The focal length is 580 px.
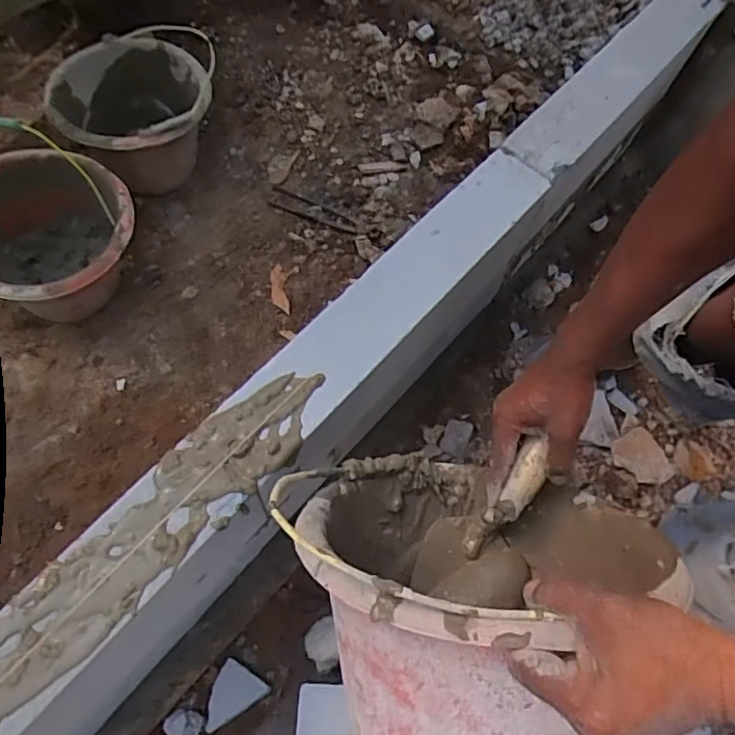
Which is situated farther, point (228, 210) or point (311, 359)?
point (228, 210)

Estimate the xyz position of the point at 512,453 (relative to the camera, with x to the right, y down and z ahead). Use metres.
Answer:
(0.131, 0.078, 0.526)

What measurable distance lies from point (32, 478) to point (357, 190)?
3.001ft

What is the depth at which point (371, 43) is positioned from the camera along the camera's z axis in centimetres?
164.1

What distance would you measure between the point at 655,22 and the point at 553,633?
1117 millimetres

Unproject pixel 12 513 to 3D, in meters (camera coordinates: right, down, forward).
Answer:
(-0.618, 0.254, 1.013)

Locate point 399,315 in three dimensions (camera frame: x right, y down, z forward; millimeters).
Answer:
(41, -68, 756)

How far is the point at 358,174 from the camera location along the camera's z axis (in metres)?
1.405

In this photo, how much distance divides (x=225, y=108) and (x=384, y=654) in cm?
140.3

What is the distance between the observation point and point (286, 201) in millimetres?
1347

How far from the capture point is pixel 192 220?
52.47 inches

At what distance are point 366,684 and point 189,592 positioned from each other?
0.490m

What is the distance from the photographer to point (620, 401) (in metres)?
1.119

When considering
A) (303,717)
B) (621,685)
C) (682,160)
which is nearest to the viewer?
(621,685)

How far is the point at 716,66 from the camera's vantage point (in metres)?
1.173

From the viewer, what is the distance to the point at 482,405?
117.3 centimetres

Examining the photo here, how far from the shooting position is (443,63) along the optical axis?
1.614m

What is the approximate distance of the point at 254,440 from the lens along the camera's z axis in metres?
0.665

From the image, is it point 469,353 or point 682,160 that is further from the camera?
point 469,353

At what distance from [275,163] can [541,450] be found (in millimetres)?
1096

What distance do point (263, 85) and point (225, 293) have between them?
2.086 ft

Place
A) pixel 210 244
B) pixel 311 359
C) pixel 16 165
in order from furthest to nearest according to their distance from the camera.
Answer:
pixel 210 244 > pixel 16 165 > pixel 311 359

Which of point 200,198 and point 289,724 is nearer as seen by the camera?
point 289,724
